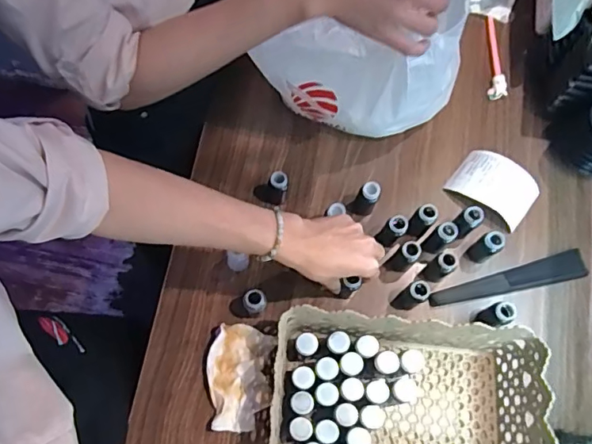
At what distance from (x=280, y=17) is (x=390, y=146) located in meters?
0.323

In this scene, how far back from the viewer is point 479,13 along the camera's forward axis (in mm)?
883

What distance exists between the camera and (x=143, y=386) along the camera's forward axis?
625mm

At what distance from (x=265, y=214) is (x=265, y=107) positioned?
0.982 feet

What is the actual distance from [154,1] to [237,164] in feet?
0.840

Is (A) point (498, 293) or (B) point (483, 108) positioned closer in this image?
(A) point (498, 293)

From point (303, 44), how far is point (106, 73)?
262 mm

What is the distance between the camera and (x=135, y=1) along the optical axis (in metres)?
0.564

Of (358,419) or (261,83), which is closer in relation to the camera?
(358,419)

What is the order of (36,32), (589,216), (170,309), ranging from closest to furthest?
(36,32) → (170,309) → (589,216)

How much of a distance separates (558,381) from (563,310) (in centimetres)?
9.5

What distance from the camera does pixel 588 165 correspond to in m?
0.765

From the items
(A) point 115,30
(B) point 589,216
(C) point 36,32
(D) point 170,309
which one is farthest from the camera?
(B) point 589,216

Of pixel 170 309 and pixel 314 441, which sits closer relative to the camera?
pixel 314 441

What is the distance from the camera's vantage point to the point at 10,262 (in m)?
1.482

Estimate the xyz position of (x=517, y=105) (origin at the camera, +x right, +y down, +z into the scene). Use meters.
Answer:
(0.327, -0.172, 0.826)

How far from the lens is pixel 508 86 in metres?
0.831

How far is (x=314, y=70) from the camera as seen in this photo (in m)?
0.689

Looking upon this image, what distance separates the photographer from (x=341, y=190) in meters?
0.752

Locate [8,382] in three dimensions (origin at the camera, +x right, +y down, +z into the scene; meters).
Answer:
(-0.228, 0.127, 0.367)

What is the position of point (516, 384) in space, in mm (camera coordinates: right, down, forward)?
(257, 193, 620)

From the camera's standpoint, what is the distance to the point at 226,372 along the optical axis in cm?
62.2

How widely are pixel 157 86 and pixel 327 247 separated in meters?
0.254
